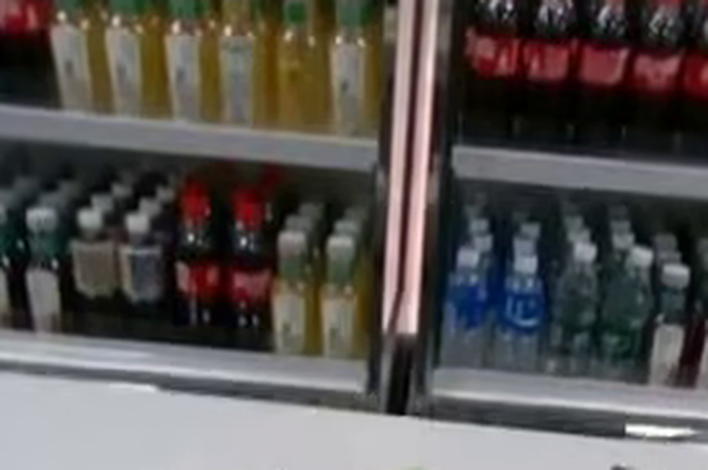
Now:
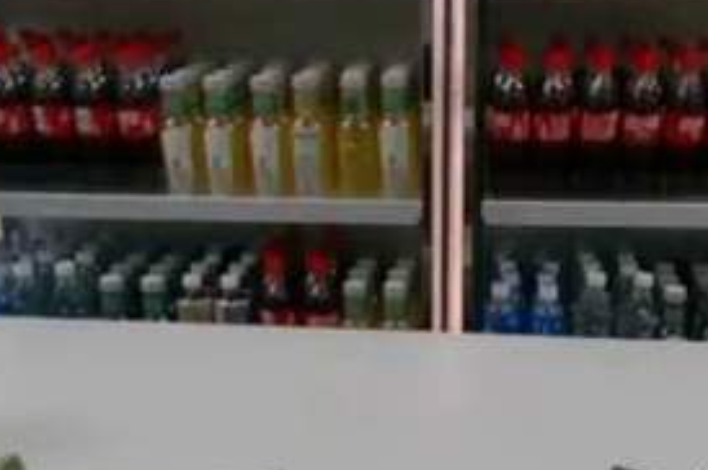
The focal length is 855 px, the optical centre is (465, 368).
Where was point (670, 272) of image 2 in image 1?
[671, 248]
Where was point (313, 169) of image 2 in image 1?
[245, 90]
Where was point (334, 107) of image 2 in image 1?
[274, 13]
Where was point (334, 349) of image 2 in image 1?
[184, 451]
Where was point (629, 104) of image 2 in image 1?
[642, 40]
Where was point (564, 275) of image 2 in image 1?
[546, 242]
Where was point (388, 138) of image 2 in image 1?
[341, 58]
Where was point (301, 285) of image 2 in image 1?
[227, 233]
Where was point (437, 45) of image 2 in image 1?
out of view
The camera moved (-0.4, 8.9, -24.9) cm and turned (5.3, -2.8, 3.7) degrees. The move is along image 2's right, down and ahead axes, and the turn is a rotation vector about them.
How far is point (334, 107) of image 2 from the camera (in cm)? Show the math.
Match in image 1: (274, 13)
Lens distortion: small
Corrected for the turn = (274, 13) rotated by (-5.3, 2.8, -3.7) degrees = (304, 117)
Parallax in x = 304 − 334 = -30 px
Pixels from centre = 304 − 465 = -161 px
Depth = (focal length × move right − pixels from centre × move ahead) / parallax = (855 × (-0.4) − (-161) × (-24.9)) / (-30) = (-342 − 4008.9) / (-30) = -4350.9 / (-30) = 145.0 cm
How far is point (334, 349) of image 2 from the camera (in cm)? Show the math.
Match in image 1: (184, 451)
Lens distortion: small
Corrected for the turn = (184, 451) rotated by (-5.3, 2.8, -3.7) degrees = (234, 547)
Parallax in y = 547 − 349 = 198 px
Pixels from centre = 547 − 368 = 179 px
Depth = (focal length × move down − pixels from centre × move ahead) / parallax = (855 × 8.9 − 179 × (-24.9)) / 198 = (7609.5 − (-4457.1)) / 198 = 12066.6 / 198 = 60.9 cm
